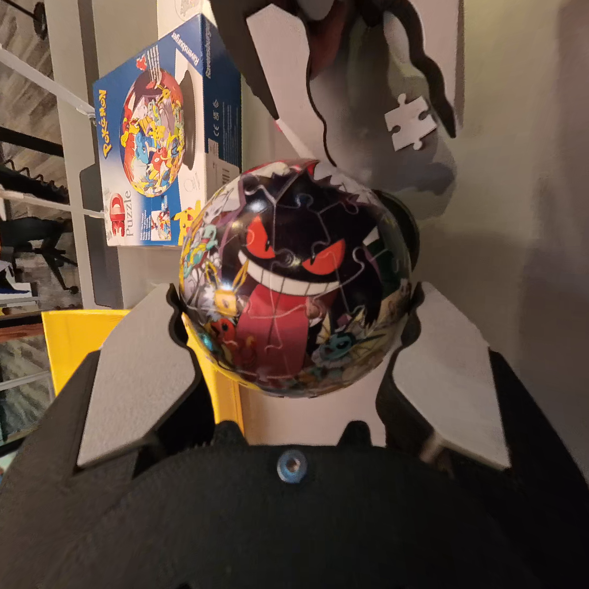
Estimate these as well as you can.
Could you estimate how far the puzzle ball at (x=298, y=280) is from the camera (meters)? 0.086 m
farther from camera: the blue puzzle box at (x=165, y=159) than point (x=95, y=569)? Yes
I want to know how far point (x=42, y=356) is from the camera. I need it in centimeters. 312.4 cm
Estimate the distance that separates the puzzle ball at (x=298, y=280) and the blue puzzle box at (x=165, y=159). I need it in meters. 0.247 m
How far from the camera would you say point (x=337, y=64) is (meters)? 0.199 m
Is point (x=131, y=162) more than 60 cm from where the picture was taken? No
